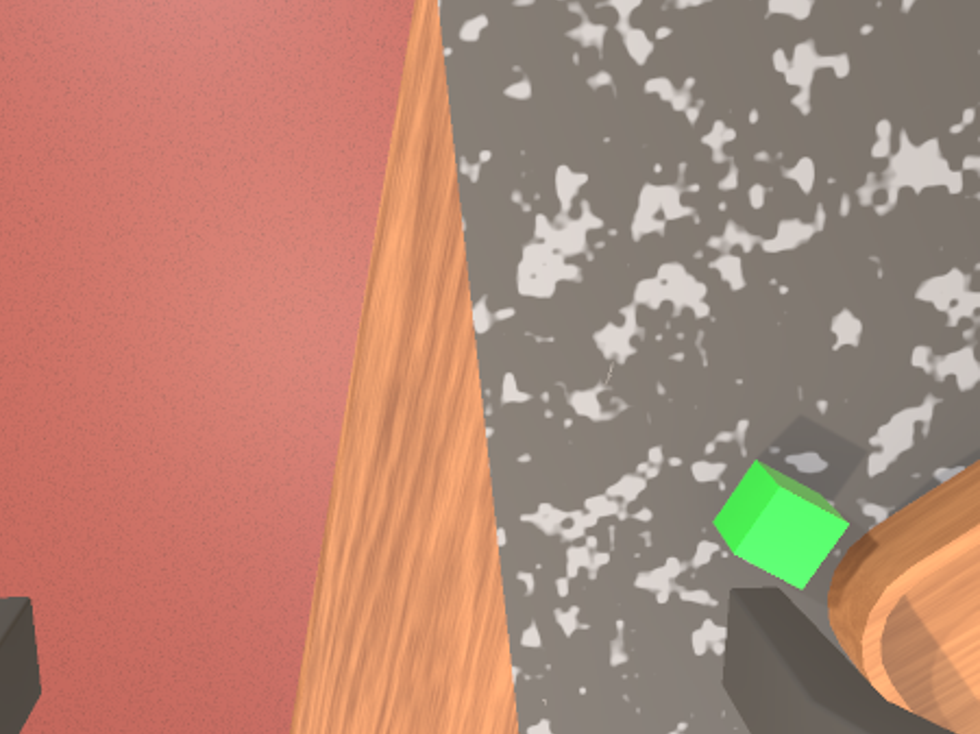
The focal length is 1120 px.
Q: Would the gripper have to move left or right to meet the block @ 778,523?
A: right
Q: How far left or right should I steer the arm to line up with the spot at 948,208, in centimetres? Leave out the unit. Count left as positive.
A: -14.5
Q: The spot at 772,40, relative to the gripper: left side or right side?
A: right
Q: For pointing straight at the spot at 772,40, is the needed shift up or down in the camera frame?
A: up
